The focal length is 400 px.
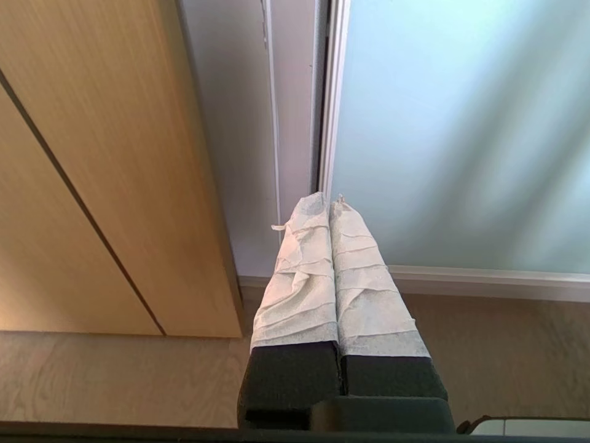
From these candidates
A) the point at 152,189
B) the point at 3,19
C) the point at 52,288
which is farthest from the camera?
the point at 52,288

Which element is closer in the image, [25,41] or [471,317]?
[25,41]

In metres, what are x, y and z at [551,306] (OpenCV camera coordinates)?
(0.543, 0.179, 0.845)

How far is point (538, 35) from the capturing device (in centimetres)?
43.3

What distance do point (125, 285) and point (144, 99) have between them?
346mm

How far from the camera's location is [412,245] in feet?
2.505

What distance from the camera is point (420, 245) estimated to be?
2.504 feet

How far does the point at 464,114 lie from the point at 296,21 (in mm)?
250

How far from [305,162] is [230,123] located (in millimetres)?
128

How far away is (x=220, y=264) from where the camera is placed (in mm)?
559

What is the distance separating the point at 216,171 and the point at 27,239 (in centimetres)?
25.9

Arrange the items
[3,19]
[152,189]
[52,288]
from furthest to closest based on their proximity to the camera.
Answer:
[52,288] > [152,189] > [3,19]

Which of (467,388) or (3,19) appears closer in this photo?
(3,19)

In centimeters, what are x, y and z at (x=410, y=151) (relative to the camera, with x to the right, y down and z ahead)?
(16.3, -9.9, 57.0)

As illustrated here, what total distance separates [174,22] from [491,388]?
0.782 meters

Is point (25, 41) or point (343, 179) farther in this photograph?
point (343, 179)

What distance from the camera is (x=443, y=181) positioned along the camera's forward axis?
24.30 inches

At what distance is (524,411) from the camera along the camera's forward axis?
28.30 inches

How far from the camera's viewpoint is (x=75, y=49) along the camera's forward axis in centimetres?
30.8

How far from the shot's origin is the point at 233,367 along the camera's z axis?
0.749m

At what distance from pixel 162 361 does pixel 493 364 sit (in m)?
0.634

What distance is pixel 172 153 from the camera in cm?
39.4

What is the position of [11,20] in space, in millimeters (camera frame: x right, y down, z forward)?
(-210, -149, 290)
